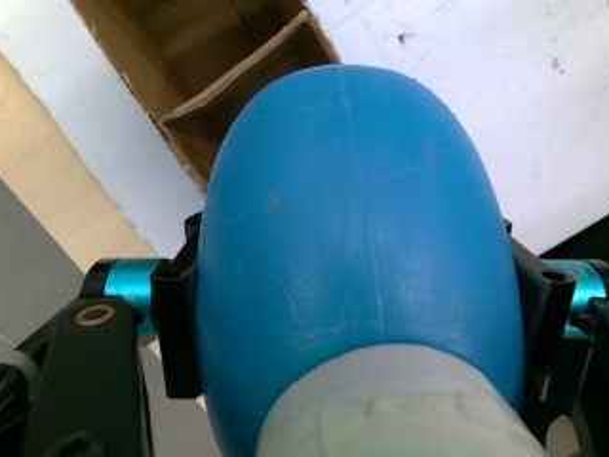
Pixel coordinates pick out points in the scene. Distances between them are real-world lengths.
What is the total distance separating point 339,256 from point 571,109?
1.364ft

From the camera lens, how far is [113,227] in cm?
40.9

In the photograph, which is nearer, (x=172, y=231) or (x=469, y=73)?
(x=469, y=73)

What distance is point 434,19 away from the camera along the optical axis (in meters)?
0.36

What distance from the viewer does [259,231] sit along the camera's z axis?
2.95 inches

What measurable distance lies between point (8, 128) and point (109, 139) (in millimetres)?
93

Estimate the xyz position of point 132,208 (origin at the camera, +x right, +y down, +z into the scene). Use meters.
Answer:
(-0.168, -0.020, 0.402)

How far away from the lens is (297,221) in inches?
2.90

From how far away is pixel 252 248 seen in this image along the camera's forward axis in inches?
2.94

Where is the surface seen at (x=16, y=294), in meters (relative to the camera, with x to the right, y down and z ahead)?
(-0.812, 0.185, 1.158)

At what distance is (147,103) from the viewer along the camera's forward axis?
0.22m

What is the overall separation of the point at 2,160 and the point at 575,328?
465 mm

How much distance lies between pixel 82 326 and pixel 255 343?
0.096 ft

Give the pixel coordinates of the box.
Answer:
(217, 67)

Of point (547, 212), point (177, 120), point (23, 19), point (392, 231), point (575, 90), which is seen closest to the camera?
point (392, 231)

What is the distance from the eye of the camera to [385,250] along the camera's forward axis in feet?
0.23

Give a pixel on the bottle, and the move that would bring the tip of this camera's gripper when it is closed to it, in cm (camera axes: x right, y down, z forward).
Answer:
(360,256), offset (-0.1, -0.3, -4.3)

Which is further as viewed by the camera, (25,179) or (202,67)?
(25,179)

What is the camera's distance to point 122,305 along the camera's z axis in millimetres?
75
